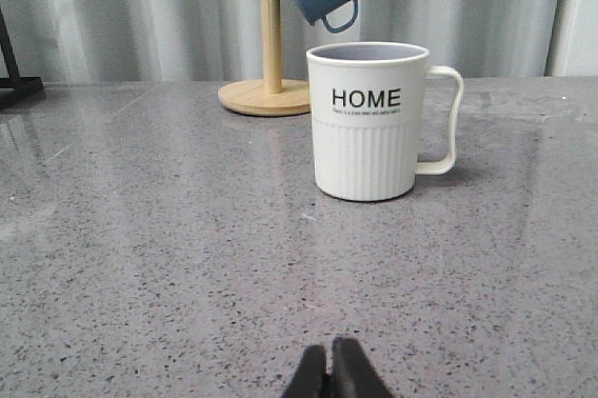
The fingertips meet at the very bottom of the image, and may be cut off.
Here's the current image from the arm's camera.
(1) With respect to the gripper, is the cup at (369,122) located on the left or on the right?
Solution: Right.
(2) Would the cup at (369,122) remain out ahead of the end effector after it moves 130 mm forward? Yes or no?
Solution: Yes.
